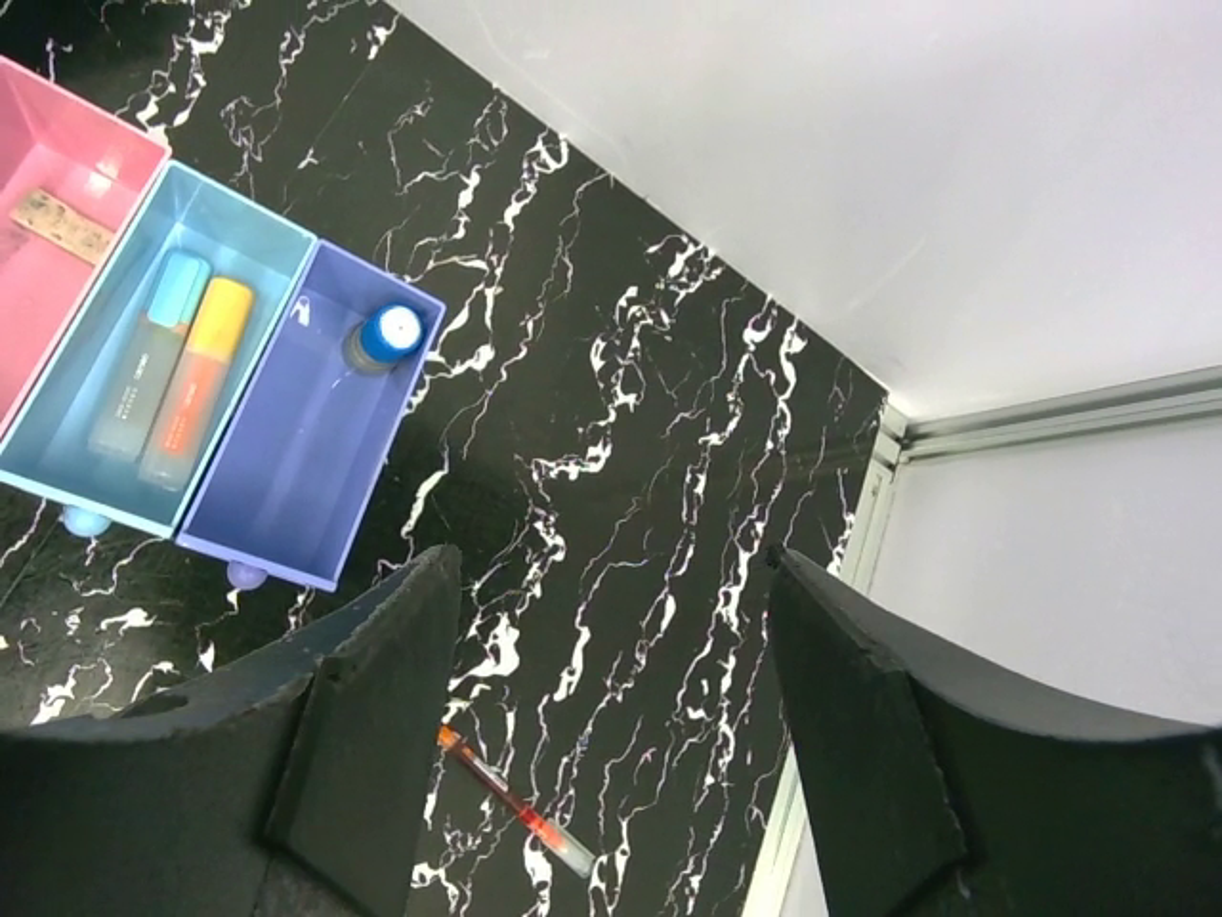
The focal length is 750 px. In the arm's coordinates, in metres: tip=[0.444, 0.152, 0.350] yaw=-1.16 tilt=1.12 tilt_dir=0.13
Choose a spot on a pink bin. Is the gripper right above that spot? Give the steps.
Pink bin: pixel (69, 151)
Spot straight below the gripper: (333, 589)
Gap right in the picture ≈ -0.148 m
Gap up in the picture ≈ 0.225 m
Picture right, in the arm's axes = (cos(yaw), sin(yaw)) = (cos(-1.16), sin(-1.16)) = (0.399, -0.917)
Picture up, in the arm's axes = (-sin(yaw), cos(yaw)) = (0.917, 0.399)
Move = gap right * picture right + gap up * picture up = -0.148 * (0.399, -0.917) + 0.225 * (0.917, 0.399) = (0.147, 0.225) m
Target = tip + move = (0.444, 0.152) + (0.147, 0.225) = (0.591, 0.377) m
Distance to move = sqrt(0.147^2 + 0.225^2) = 0.269 m
Lined up (within 0.02 m)? 0.269 >= 0.02, so no
